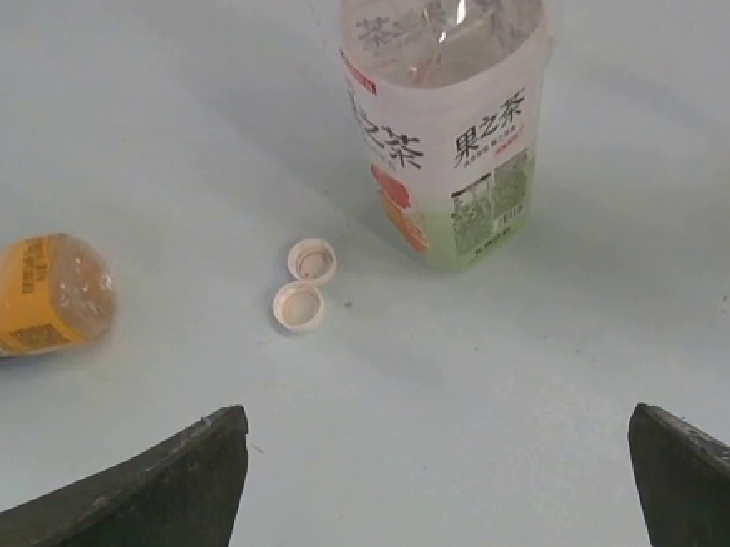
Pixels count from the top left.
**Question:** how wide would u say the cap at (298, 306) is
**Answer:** I'd put it at 0.032 m.

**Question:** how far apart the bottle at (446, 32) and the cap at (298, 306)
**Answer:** I'd say 0.213 m.

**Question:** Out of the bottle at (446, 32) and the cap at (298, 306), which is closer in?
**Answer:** Closer: the bottle

